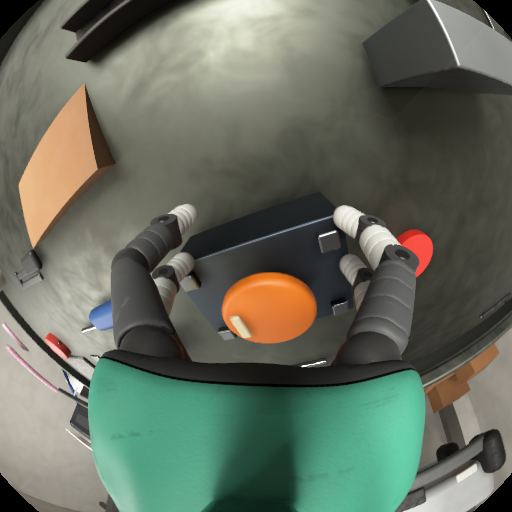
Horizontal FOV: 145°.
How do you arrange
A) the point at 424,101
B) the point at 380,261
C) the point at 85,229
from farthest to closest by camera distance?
1. the point at 85,229
2. the point at 424,101
3. the point at 380,261

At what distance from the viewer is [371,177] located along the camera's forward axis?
164 millimetres

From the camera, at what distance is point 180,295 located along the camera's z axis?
0.254 m

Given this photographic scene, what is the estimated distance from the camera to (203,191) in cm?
18.0

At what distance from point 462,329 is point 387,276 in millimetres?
615

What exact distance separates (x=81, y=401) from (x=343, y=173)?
227.2cm

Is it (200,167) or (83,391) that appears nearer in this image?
(200,167)

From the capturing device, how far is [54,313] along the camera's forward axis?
1.102 ft

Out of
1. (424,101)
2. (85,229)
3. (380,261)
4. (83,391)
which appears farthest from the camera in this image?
(83,391)

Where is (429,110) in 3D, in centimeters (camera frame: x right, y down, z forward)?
(18.1, -15.2, 11.4)

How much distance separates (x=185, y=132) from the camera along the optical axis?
150mm

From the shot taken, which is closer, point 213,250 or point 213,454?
point 213,454

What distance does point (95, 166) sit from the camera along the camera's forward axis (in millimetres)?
136

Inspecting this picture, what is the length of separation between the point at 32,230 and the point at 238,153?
0.344 meters

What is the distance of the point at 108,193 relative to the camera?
0.179 meters

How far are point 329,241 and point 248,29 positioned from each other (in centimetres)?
19.7

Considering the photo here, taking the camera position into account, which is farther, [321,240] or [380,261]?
[321,240]

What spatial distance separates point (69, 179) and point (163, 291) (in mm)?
185

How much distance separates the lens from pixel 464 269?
21.6 cm

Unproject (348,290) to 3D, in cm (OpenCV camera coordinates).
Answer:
(8.0, 3.0, 16.1)

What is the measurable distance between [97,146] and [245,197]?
163mm

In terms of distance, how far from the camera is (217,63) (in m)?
0.115

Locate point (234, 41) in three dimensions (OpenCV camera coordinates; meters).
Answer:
(-0.018, -0.184, 0.102)
